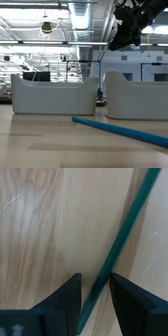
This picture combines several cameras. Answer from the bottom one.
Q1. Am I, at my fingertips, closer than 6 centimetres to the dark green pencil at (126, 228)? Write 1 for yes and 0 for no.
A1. 1

